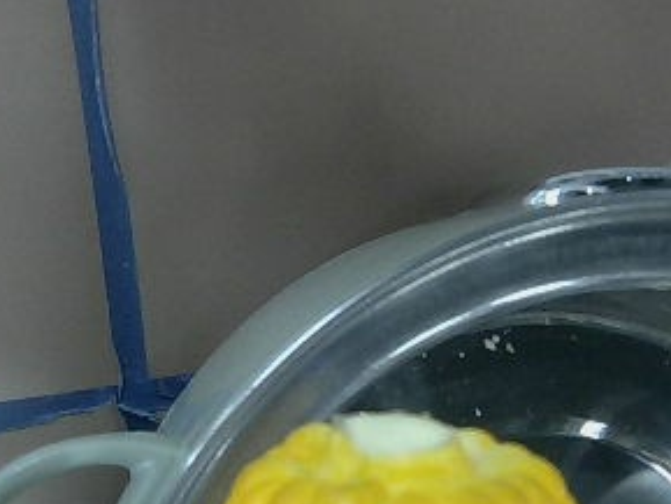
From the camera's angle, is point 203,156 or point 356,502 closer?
point 356,502

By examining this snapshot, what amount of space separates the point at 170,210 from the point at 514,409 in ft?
0.402

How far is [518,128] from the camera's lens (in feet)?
1.165

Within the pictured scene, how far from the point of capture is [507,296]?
8.48 inches

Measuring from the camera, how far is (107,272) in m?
0.335

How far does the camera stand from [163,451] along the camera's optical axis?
0.209 metres

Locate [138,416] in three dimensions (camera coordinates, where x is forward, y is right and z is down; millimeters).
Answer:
(333, -62, 52)

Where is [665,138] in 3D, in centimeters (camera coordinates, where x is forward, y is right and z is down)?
(36.1, 10.8, -3.7)

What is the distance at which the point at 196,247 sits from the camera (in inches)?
13.36

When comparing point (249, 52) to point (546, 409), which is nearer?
point (546, 409)

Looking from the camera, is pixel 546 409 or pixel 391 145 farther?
pixel 391 145

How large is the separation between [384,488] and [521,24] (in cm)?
25.9

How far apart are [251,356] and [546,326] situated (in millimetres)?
114

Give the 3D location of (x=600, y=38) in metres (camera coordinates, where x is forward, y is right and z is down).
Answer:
(0.361, 0.086, -0.068)

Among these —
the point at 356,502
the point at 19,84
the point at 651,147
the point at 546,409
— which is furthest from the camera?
the point at 651,147

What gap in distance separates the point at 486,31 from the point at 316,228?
0.084 m

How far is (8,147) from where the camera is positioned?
0.334 metres

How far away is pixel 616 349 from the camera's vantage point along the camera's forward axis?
11.86 inches

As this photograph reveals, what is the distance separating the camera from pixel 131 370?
33.4 centimetres

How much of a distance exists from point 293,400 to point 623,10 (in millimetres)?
213

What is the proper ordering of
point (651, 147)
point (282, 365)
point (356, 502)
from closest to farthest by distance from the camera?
point (356, 502) → point (282, 365) → point (651, 147)

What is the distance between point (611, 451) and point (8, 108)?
0.209 metres

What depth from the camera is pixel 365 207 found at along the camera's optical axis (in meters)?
0.347
